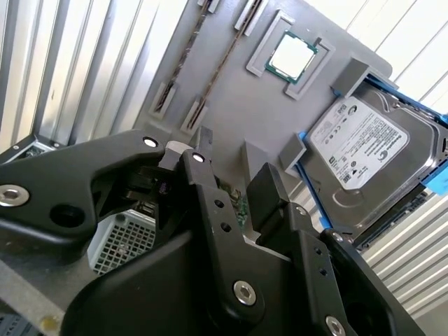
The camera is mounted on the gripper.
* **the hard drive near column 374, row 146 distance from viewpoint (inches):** 8.3
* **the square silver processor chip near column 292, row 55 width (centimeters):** 3.5
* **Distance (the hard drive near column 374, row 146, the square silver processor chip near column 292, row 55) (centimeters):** 11.3
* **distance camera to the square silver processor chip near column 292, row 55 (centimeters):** 26.0
